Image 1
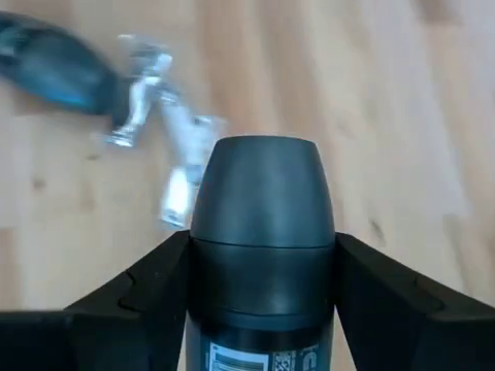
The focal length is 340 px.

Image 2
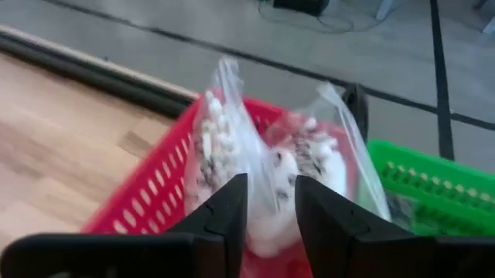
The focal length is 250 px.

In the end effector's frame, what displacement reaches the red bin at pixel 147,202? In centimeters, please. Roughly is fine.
7cm left, then 3cm down, then 3cm forward
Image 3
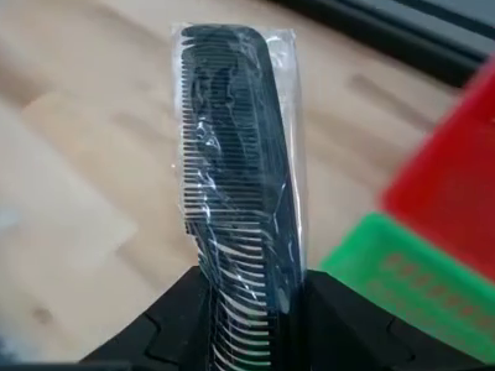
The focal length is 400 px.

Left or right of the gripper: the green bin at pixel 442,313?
right
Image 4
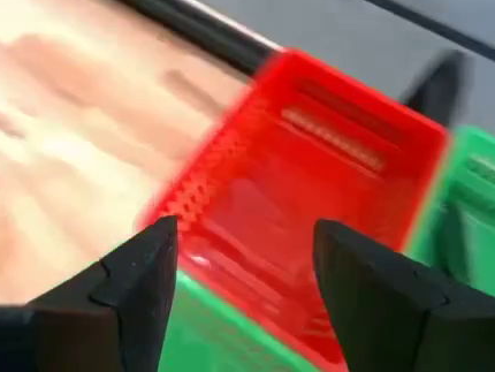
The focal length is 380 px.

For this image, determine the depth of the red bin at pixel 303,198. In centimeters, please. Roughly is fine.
25cm
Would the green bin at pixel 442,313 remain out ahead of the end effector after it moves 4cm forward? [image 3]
yep
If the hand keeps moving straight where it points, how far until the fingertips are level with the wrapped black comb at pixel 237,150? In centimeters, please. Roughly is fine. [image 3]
1cm
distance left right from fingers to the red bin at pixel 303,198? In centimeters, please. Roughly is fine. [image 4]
5cm right
